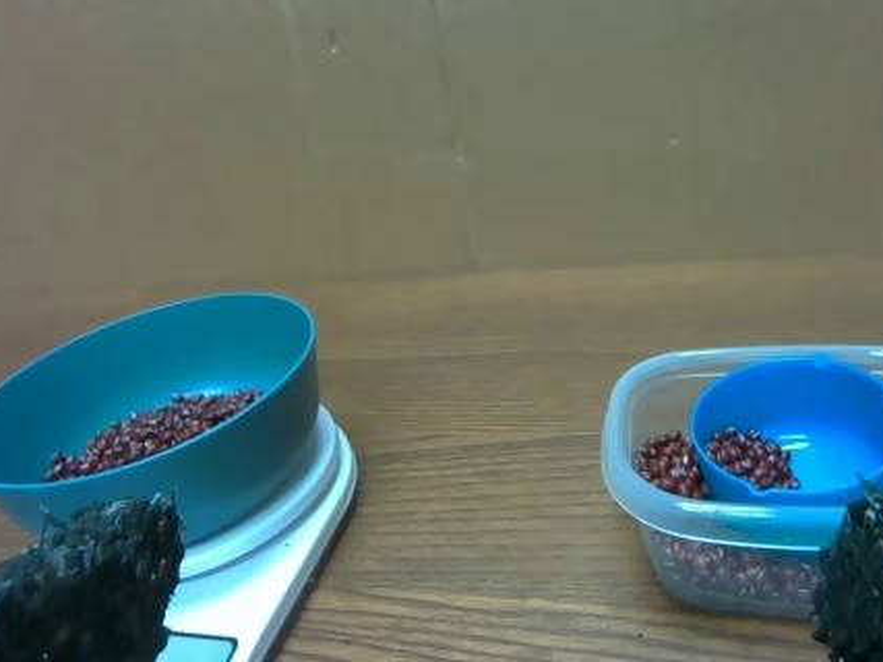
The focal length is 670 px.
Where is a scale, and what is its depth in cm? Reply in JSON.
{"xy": [249, 569], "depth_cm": 31.3}
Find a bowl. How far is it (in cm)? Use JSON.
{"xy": [220, 342], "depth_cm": 41.2}
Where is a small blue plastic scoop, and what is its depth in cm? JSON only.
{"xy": [817, 404], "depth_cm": 31.8}
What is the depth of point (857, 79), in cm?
53.8
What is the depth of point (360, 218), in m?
0.662
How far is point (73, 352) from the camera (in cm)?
37.8
